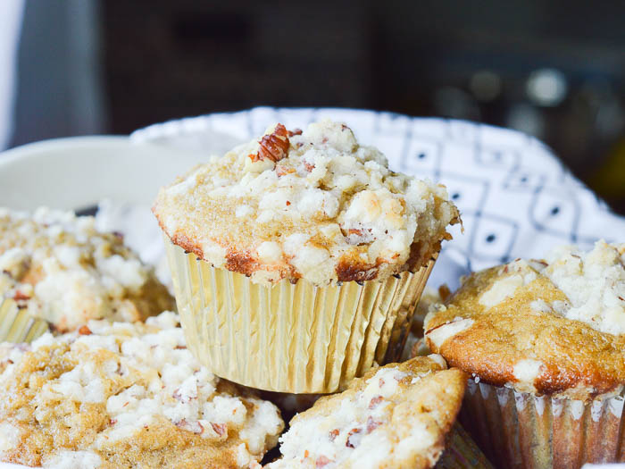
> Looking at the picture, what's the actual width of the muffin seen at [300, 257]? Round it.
~7 cm
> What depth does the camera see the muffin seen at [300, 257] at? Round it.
~25 cm
